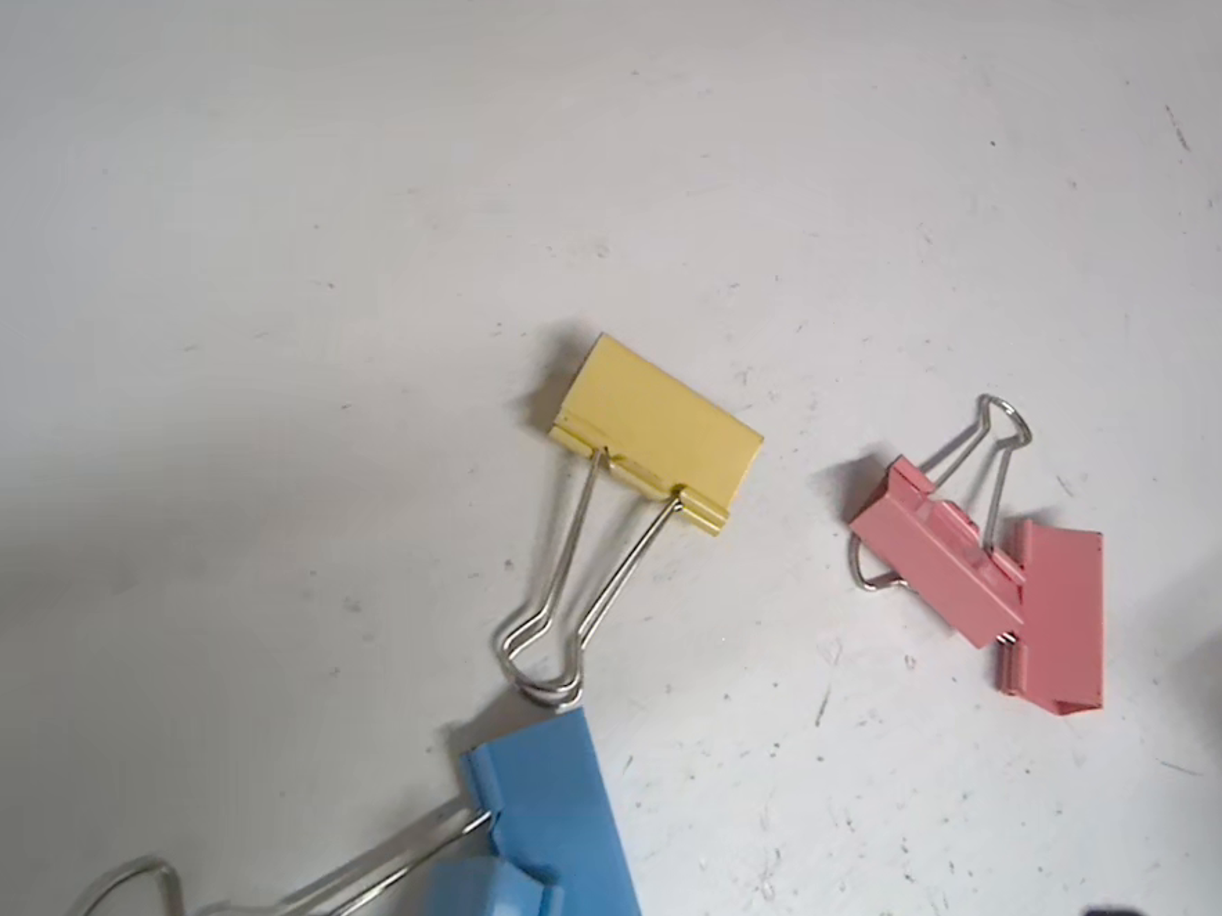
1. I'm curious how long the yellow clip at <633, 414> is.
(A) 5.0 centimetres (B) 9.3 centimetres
A
